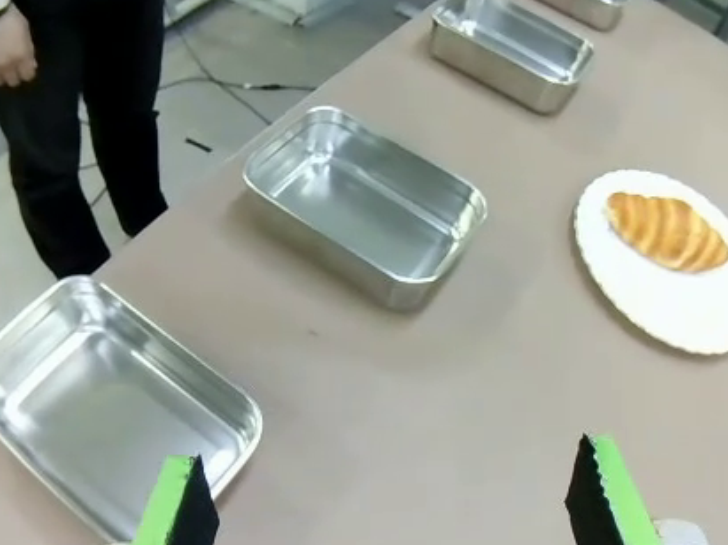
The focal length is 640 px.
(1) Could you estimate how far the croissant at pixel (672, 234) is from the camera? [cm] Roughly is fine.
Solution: roughly 57cm
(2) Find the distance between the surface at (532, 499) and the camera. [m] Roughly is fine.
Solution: roughly 0.44m
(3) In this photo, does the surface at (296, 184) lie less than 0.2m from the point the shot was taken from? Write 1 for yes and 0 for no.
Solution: 0
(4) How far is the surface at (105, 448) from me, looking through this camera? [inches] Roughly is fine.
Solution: roughly 16in
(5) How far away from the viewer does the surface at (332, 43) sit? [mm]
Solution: roughly 2207mm
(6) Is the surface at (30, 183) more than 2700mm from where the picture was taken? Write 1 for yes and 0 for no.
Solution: 0
